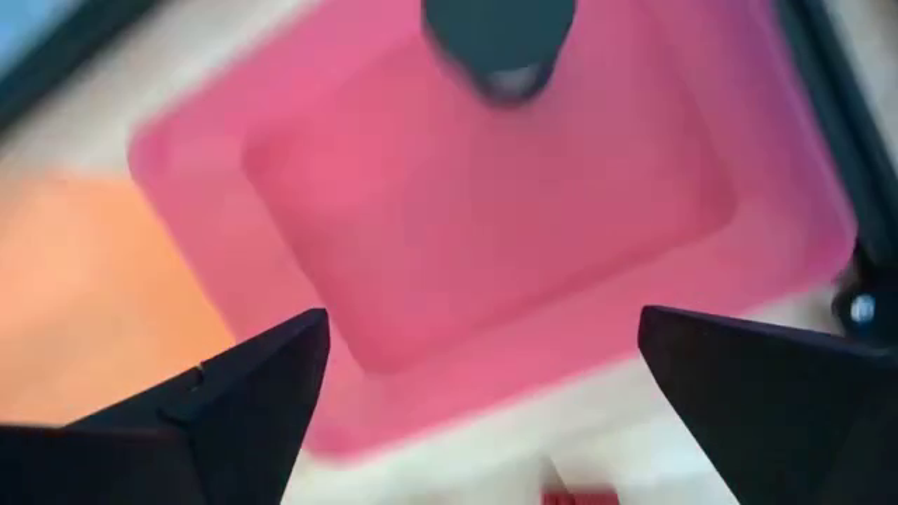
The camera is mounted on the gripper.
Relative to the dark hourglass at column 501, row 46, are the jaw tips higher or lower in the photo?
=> The jaw tips are lower in the photo.
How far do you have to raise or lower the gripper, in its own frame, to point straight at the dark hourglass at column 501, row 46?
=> The gripper should go 2.6 inches up.
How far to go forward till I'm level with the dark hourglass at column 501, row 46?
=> Around 2.1 inches forward.
